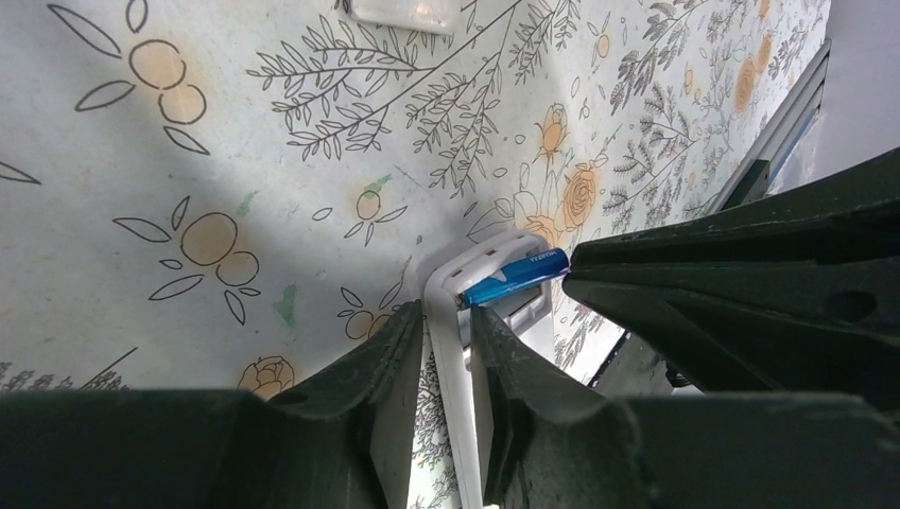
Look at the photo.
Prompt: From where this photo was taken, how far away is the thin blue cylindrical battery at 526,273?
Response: ~160 mm

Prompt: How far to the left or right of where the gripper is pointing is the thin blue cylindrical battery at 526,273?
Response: Right 28 mm

